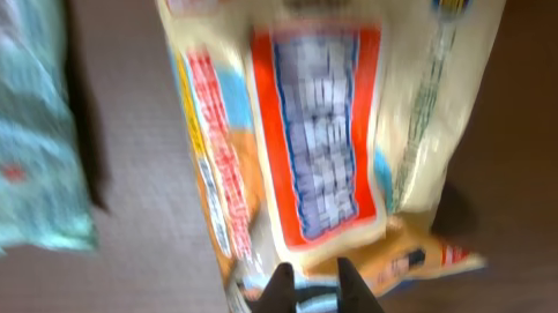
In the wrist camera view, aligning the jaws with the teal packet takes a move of 10.1 centimetres left and 0.3 centimetres up.
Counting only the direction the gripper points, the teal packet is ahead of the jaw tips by 3.8 centimetres.
